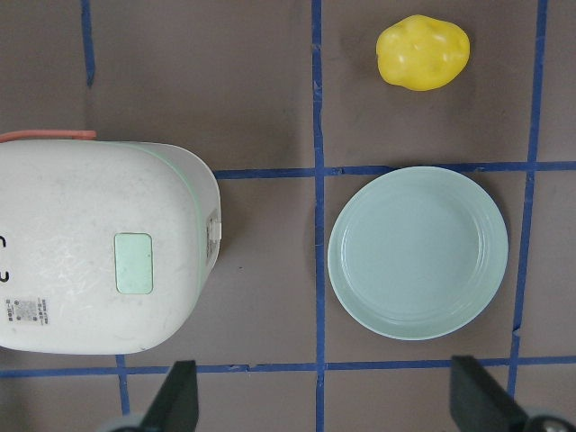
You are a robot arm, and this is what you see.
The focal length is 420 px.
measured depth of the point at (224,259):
0.49 m
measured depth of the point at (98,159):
0.29 m
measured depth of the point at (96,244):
0.29 m
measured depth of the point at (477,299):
0.48 m
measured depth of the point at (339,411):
0.53 m
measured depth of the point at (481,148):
0.46 m
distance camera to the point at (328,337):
0.51 m
